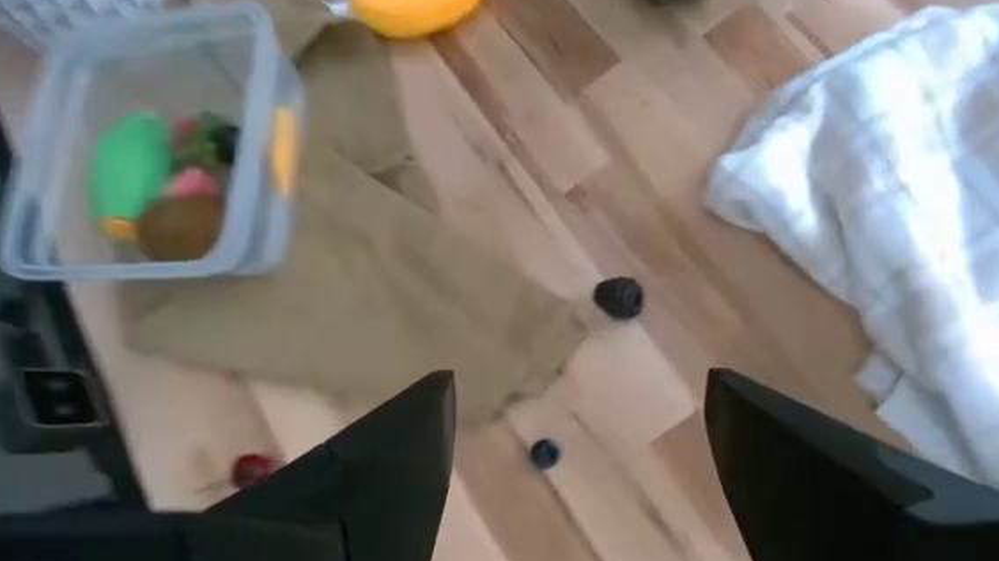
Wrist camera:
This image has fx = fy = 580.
Operator: how much do we shift the wrist sideways to center the fingers on the tupperware near (151,144)
Measure in millimeters. Use signs: + is right.
Robot: -262
Operator: The white cloth near (914,206) is the target. How far do I shift sideways and vertically to align, in millimeters? Use signs: + is right and up.
Robot: (+162, +3)
Operator: what depth is the white cloth near (914,206) at
Measure in millimeters.
Robot: 259
Operator: remaining fingertip advance to the tupperware near (151,144), in millimeters?
Robot: 287
Operator: How far up or down in the gripper frame must the TCP shift to be aligned with the tupperware near (151,144), in millimeters? Count up as positive.
Robot: +18
